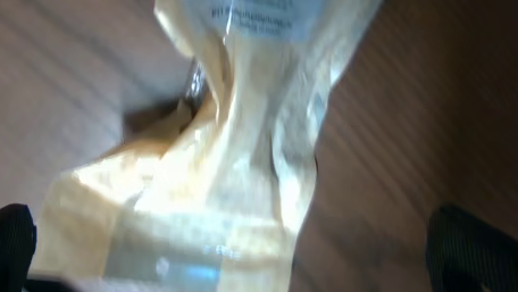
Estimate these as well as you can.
> Moving forward 7 inches along where it's aimed, does the hand stay short of the tan pouch at x=176, y=215? True or false?
false
> Horizontal alignment with the tan pouch at x=176, y=215 requires moving which way, left or right?
left
